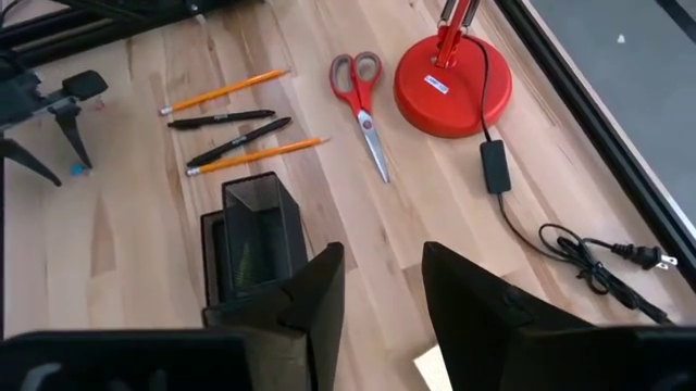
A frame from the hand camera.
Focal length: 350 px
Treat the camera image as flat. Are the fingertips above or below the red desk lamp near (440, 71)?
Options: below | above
below
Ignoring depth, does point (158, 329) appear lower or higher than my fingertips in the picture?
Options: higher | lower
lower
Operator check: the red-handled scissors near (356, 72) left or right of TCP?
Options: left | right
left
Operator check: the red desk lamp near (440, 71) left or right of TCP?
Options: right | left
right
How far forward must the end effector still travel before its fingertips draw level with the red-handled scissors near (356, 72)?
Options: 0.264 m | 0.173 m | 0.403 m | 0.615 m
0.403 m
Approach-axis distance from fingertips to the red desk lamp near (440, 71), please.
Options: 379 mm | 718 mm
379 mm
